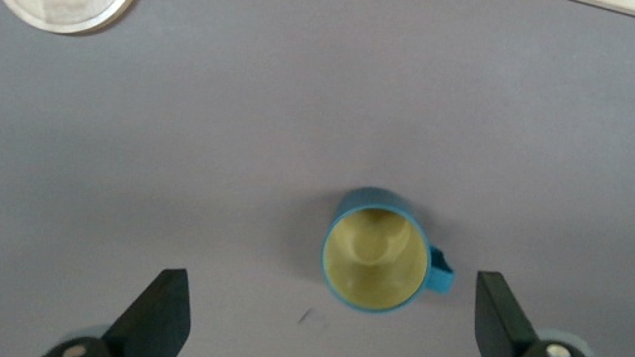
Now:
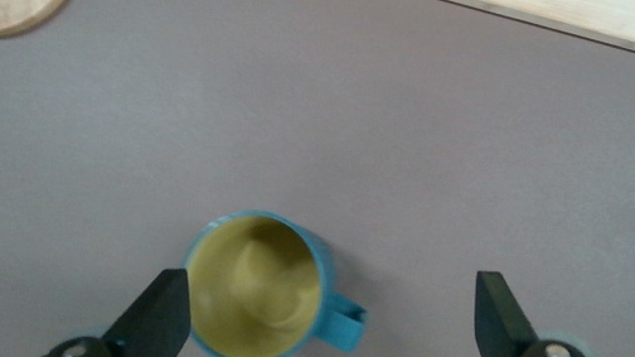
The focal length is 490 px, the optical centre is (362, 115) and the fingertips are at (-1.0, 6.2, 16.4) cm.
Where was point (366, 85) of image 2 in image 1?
[429, 64]
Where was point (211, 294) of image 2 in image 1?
[332, 258]
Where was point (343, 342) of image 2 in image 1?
[442, 288]
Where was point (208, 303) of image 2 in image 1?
[332, 264]
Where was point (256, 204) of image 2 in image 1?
[343, 173]
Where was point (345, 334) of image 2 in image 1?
[443, 283]
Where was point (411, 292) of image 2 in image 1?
[474, 231]
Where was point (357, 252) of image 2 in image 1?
[429, 204]
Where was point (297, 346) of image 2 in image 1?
[413, 296]
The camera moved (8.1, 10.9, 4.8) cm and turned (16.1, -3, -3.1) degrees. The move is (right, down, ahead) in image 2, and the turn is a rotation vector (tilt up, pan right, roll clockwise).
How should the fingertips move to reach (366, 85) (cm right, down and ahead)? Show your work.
In image 1: (429, 64)
Lens distortion: small
Without the rotation = (429, 64) rotated by (-16.1, 3, 3.1) degrees = (455, 207)
Parallax in y = 207 − 85 = 122 px
Pixels from centre = 207 − 115 = 92 px
Depth = (focal length × move down − pixels from centre × move ahead) / parallax = (490 × 10.9 − 92 × 4.8) / 122 = (5341 − 441.6) / 122 = 4899.4 / 122 = 40.2 cm
Right of the camera = (x − centre x) × depth / focal length = (366 − 362) × 40.2 / 490 = 0.3 cm
Down from the camera = (y − centre y) × depth / focal length = (85 − 115) × 40.2 / 490 = -2.5 cm
From the fingertips = (right, down, depth) − fingertips = (0.3, -2.5, 40.2) − (-1.0, 6.2, 16.4) = (1.3, -8.7, 23.8) cm
Would the fingertips close on that exact spot? no
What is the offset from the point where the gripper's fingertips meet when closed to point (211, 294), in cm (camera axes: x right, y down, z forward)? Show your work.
In image 1: (332, 258)
Lens distortion: small
Without the rotation = (332, 258) rotated by (-16.1, 3, 3.1) degrees = (343, 423)
Parallax in x = 343 − 211 = 132 px
Pixels from centre = 343 − 362 = -19 px
Depth = (focal length × move right − pixels from centre × move ahead) / parallax = (490 × 8.1 − (-19) × 4.8) / 132 = (3969 − (-91.2)) / 132 = 4060.2 / 132 = 30.8 cm
Right of the camera = (x − centre x) × depth / focal length = (211 − 362) × 30.8 / 490 = -9.5 cm
Down from the camera = (y − centre y) × depth / focal length = (294 − 115) × 30.8 / 490 = 11.3 cm
From the fingertips = (right, down, depth) − fingertips = (-9.5, 11.3, 30.8) − (-1.0, 6.2, 16.4) = (-8.5, 5.1, 14.4) cm
Would the fingertips close on that exact spot? no
